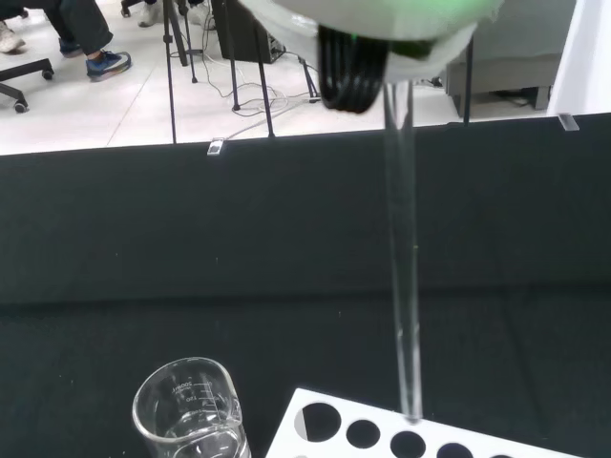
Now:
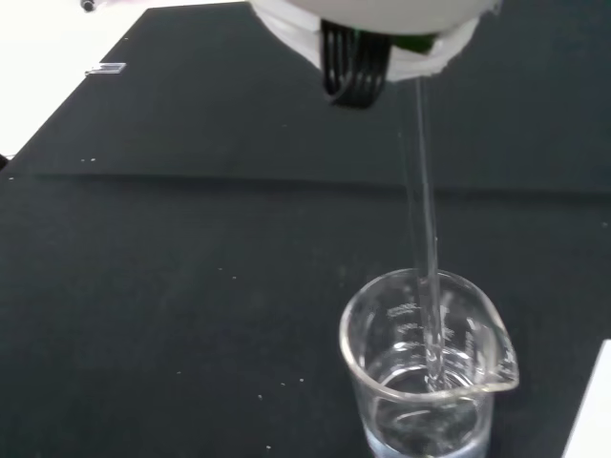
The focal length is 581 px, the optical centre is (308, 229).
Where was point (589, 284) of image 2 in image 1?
[324, 356]
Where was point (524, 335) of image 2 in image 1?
[280, 396]
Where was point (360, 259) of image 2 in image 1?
[170, 355]
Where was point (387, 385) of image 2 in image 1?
[180, 445]
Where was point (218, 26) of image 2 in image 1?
[61, 170]
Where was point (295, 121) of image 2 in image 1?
[125, 250]
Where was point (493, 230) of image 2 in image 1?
[266, 324]
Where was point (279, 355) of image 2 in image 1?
[104, 437]
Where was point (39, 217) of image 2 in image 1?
out of view
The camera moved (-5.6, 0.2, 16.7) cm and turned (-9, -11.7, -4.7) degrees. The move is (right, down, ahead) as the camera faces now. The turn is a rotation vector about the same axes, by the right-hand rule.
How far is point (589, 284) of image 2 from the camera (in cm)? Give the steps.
Same point in image 1: (324, 356)
Lens distortion: small
Corrected for the turn = (324, 356) rotated by (9, 11.7, 4.7) degrees = (437, 270)
Disparity in x = 437 - 589 = -152 px
Pixels from centre = 437 - 308 = 129 px
Depth = (focal length * move right - pixels from centre * move ahead) / disparity = (581 * (-5.6) - 129 * 16.7) / (-152) = (-3253.6 - 2154.3) / (-152) = -5407.9 / (-152) = 35.6 cm
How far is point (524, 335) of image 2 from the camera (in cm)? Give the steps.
Same point in image 1: (280, 396)
Lens distortion: small
Corrected for the turn = (280, 396) rotated by (9, 11.7, 4.7) degrees = (389, 304)
Disparity in x = 389 - 524 = -135 px
Pixels from centre = 389 - 308 = 81 px
Depth = (focal length * move right - pixels from centre * move ahead) / disparity = (581 * (-5.6) - 81 * 16.7) / (-135) = (-3253.6 - 1352.7) / (-135) = -4606.3 / (-135) = 34.1 cm
